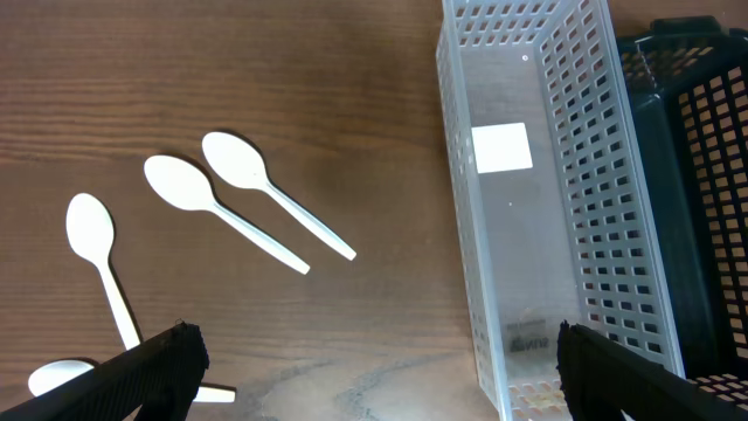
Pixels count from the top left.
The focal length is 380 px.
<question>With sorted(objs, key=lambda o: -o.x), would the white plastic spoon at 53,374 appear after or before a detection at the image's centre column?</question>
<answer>After</answer>
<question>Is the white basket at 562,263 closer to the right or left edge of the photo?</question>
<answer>Right</answer>
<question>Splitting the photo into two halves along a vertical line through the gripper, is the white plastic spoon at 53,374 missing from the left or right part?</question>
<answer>Right</answer>
